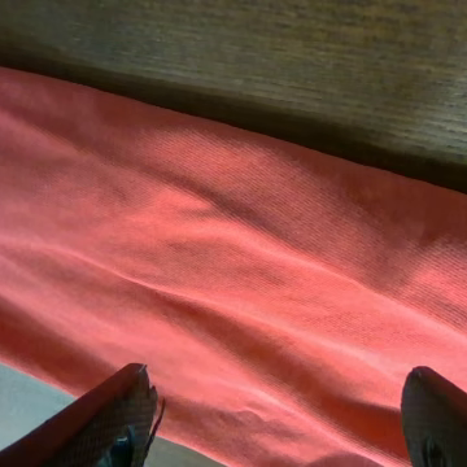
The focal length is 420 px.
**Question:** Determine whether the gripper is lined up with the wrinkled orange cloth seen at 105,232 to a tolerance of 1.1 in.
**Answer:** no

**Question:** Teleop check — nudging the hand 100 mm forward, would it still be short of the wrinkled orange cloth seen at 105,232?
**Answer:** no

